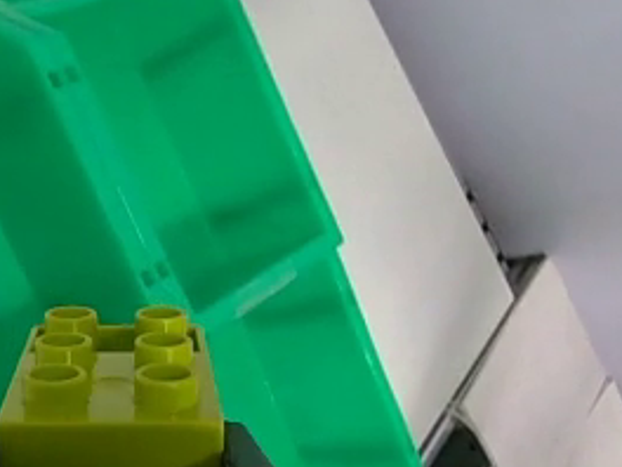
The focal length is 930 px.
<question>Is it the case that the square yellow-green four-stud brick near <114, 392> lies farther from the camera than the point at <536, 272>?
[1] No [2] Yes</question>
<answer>1</answer>
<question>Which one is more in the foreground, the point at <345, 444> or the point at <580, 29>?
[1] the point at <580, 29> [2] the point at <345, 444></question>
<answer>2</answer>
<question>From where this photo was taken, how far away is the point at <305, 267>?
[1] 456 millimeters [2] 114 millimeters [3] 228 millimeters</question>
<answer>1</answer>
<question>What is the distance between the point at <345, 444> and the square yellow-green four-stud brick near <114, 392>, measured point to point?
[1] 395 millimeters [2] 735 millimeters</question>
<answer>1</answer>
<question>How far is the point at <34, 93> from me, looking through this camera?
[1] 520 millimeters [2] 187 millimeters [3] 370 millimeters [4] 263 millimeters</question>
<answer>3</answer>
